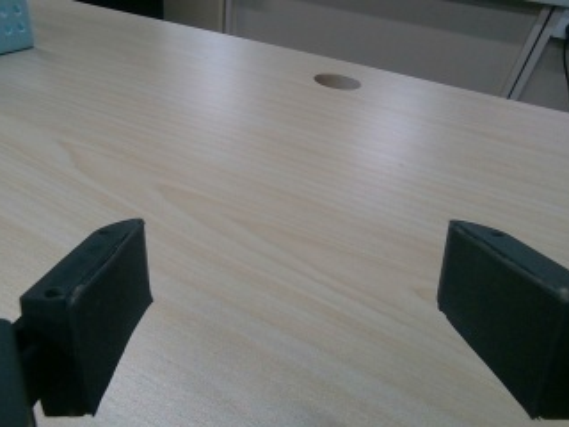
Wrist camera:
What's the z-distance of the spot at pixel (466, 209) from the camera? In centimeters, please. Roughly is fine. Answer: 24
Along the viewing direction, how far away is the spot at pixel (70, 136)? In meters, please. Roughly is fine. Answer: 0.25
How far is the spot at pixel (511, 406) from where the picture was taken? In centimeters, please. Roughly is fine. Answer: 14
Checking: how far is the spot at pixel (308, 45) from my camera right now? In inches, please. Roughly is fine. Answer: 64
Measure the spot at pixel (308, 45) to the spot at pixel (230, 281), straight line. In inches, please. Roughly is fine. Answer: 65
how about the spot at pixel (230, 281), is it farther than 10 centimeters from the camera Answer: Yes.
